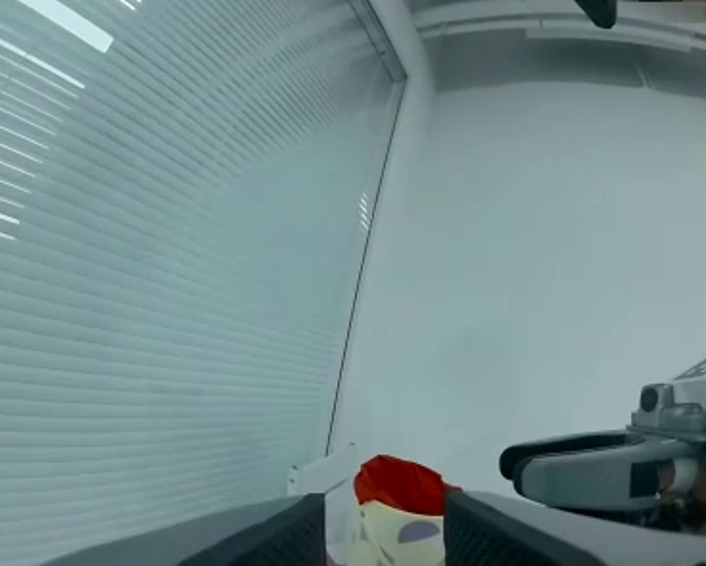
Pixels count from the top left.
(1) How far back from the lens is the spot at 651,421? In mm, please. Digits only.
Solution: 121
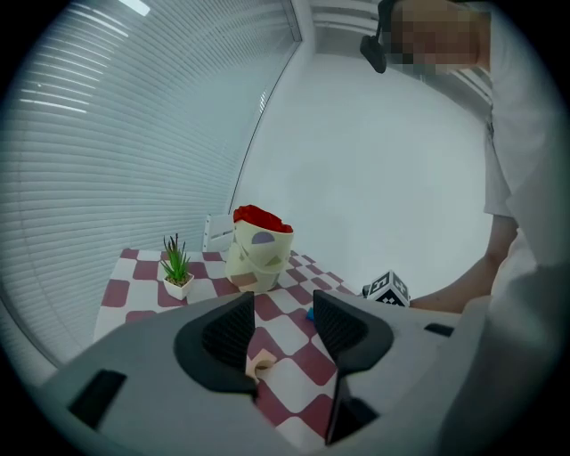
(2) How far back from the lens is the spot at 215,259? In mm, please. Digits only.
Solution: 432
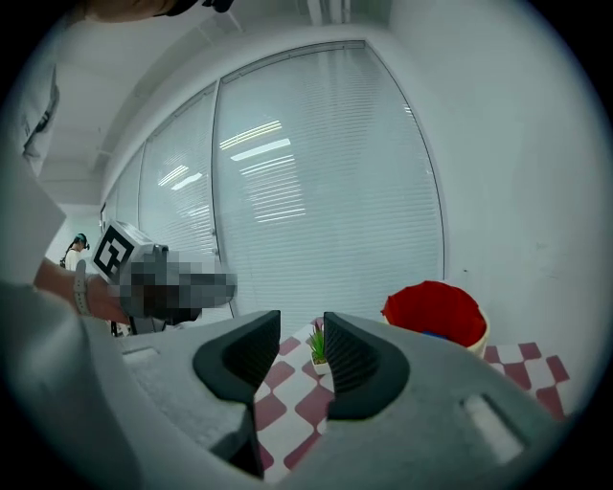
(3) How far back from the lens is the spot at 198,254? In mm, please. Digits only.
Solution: 741
